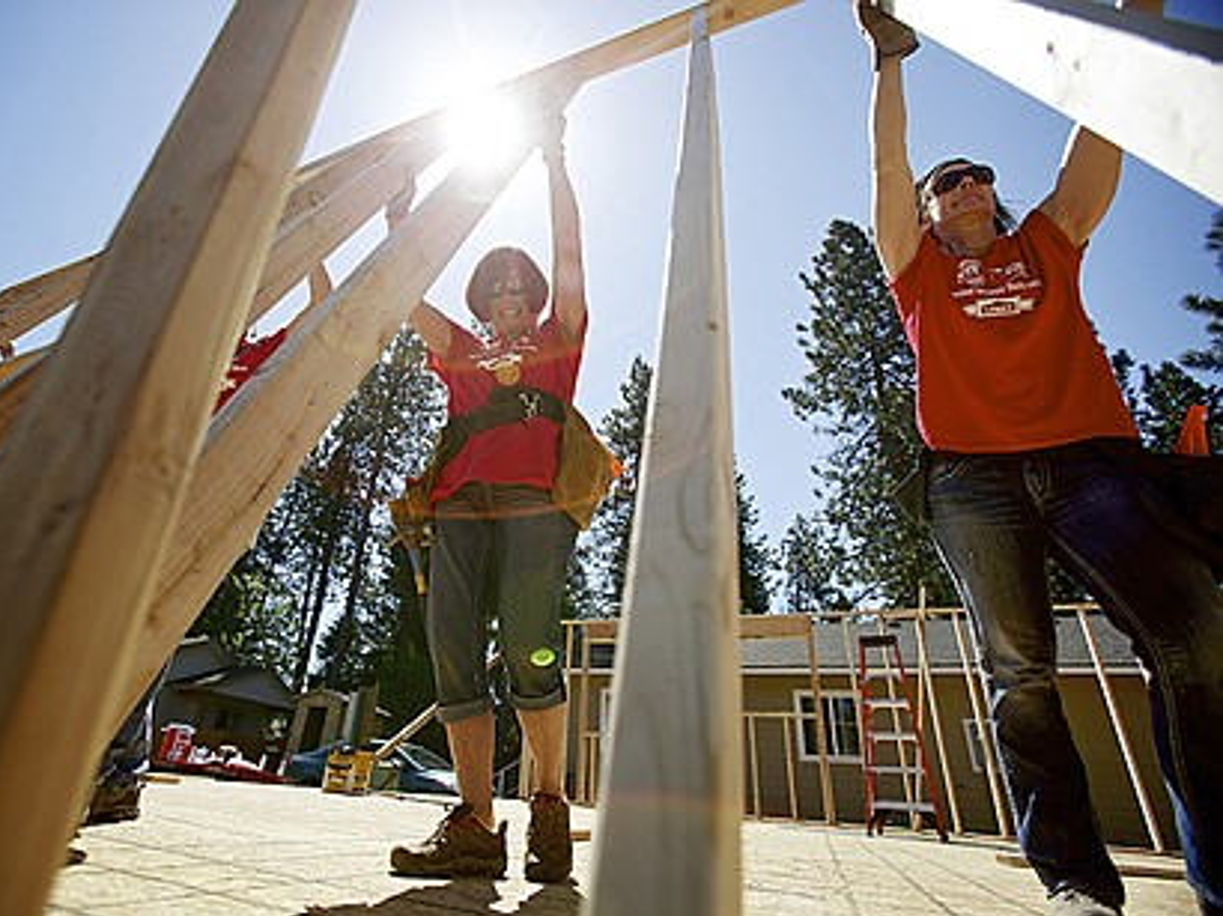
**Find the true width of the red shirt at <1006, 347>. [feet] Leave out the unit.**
1.8

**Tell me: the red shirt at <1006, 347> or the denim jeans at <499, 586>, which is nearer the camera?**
red shirt

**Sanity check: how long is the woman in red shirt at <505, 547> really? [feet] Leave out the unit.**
6.5

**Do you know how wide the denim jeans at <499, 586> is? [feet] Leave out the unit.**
1.1

